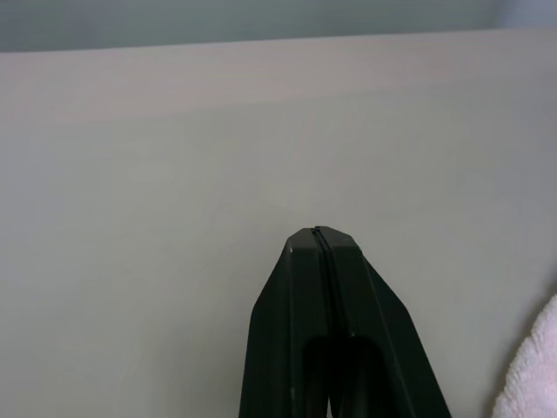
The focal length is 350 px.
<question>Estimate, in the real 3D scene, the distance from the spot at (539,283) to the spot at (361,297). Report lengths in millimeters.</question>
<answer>122 mm</answer>
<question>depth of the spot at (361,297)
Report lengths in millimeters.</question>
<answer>64 mm</answer>
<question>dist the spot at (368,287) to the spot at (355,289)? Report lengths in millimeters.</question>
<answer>3 mm</answer>
